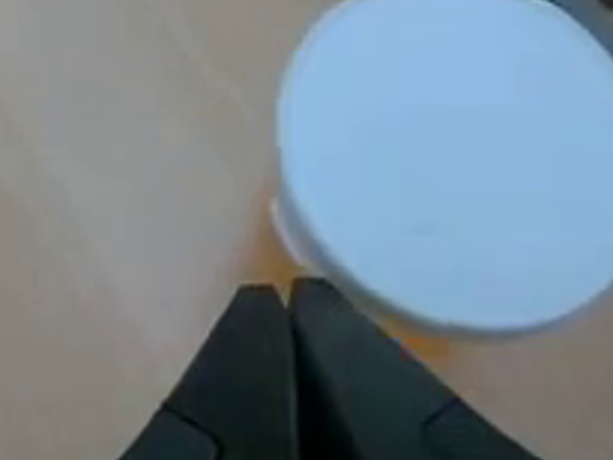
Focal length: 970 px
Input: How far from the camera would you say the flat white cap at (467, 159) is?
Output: The camera sees the flat white cap at (467, 159) at a depth of 0.119 m.
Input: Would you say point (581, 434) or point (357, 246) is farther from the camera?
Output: Seen from the camera, of point (581, 434) and point (357, 246) the further one is point (581, 434).
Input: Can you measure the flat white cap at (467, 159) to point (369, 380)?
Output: The 3D distance between the flat white cap at (467, 159) and point (369, 380) comes to 0.043 m.
